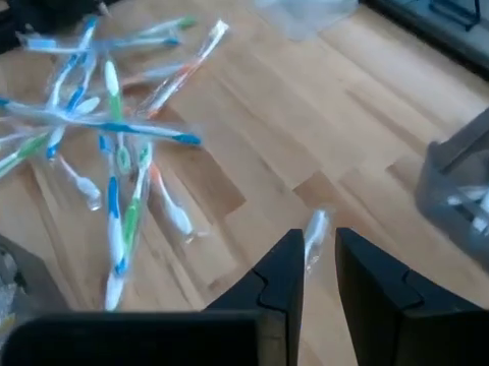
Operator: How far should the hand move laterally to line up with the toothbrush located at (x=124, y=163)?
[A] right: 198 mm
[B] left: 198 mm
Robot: B
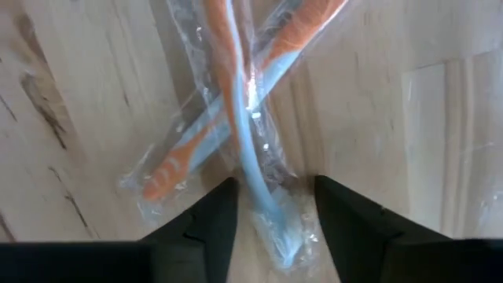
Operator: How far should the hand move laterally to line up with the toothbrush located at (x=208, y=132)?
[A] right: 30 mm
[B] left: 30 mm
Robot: B
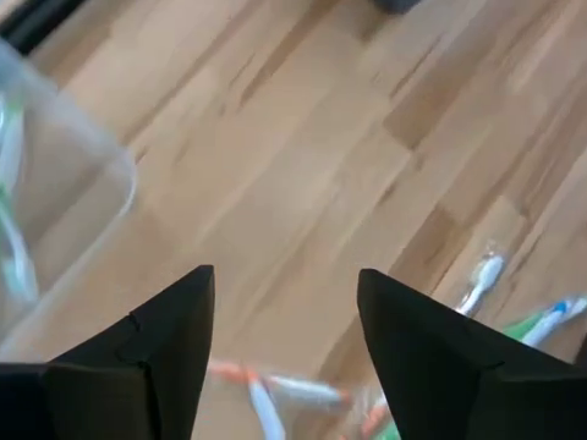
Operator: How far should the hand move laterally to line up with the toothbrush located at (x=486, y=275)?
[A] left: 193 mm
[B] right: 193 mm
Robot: B
